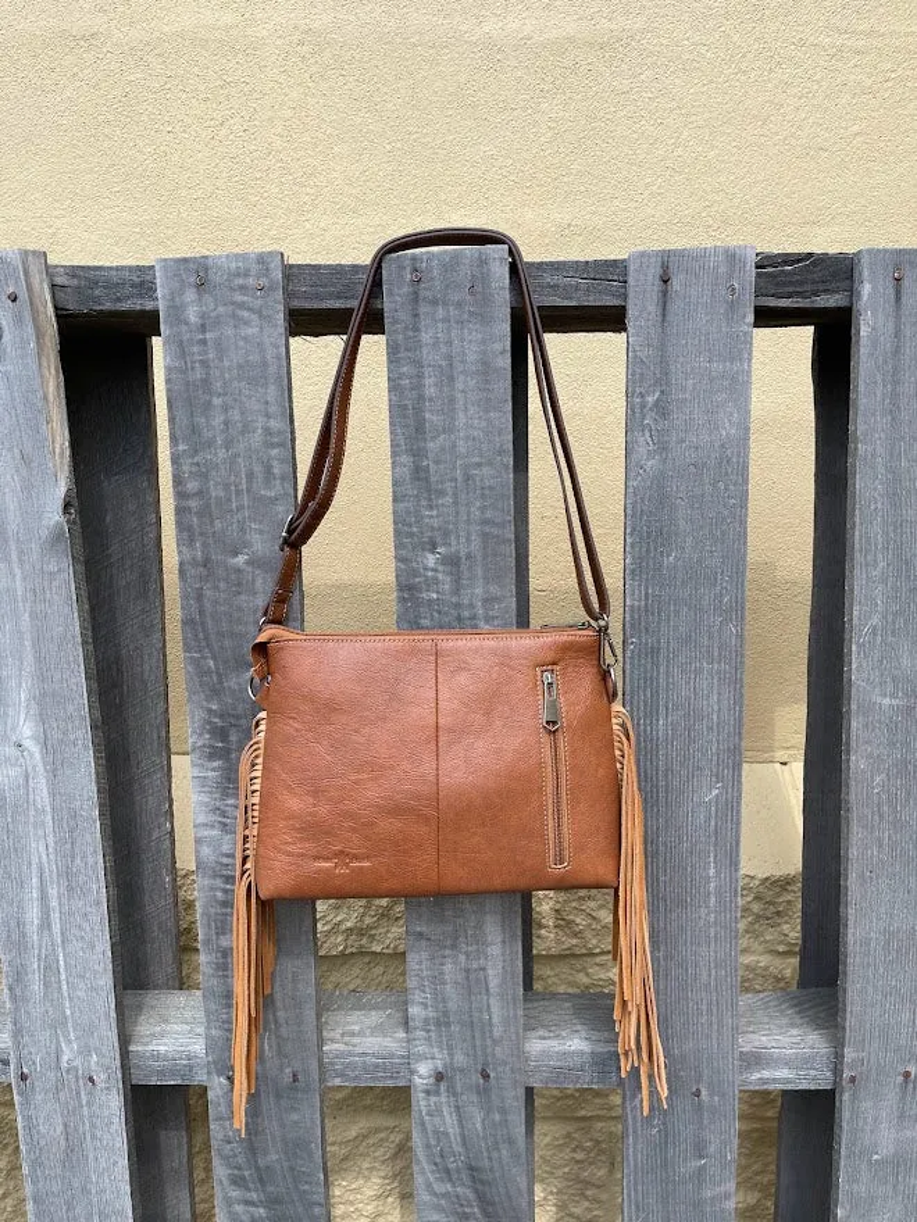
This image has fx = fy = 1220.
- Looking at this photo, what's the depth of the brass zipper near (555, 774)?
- 861 millimeters.
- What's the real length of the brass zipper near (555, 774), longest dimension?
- 142 millimeters.
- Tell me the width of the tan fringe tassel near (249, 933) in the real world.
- 31 millimeters.
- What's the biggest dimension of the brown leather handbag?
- 619 millimeters.
